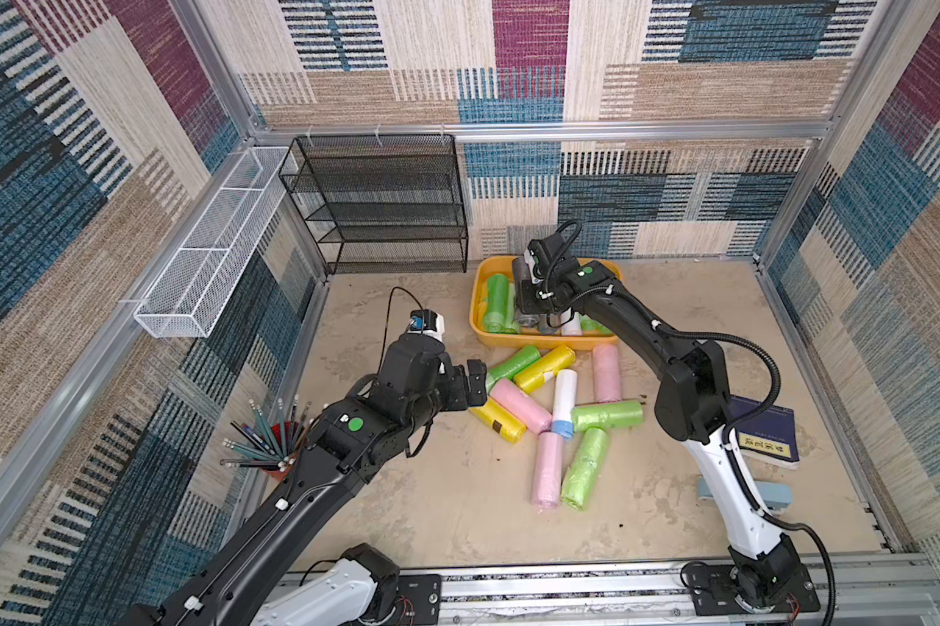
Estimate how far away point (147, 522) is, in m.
0.693
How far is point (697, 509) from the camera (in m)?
0.843
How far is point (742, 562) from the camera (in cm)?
68.1
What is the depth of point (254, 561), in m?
0.413
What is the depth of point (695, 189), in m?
1.113
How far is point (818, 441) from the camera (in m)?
0.919
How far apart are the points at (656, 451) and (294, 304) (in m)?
0.907
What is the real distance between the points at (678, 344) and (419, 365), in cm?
35.1
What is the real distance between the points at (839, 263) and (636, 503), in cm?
65.9
